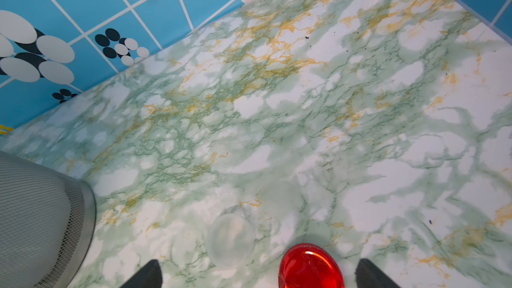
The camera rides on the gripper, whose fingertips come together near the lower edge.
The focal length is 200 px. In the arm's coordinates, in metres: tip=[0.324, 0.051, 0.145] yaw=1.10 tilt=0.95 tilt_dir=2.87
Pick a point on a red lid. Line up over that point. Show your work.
Red lid: pixel (311, 284)
Spot straight below the gripper: (287, 266)
Offset right in the image ≈ 0.022 m
Offset up in the image ≈ -0.014 m
Image right, in the arm's axes = (cos(yaw), sin(yaw)) = (cos(1.10), sin(1.10)) = (0.454, 0.891)
Image up, in the arm's axes = (-sin(yaw), cos(yaw)) = (-0.891, 0.454)
Move = offset right × image right + offset up × image up = 0.022 × (0.454, 0.891) + (-0.014) × (-0.891, 0.454) = (0.022, 0.013) m
Target = tip + move = (0.324, 0.051) + (0.022, 0.013) = (0.346, 0.064) m
Distance to move = √(0.022² + 0.013²) = 0.026 m
Lined up before moving (within 0.02 m)? 0.026 ≥ 0.02, so no
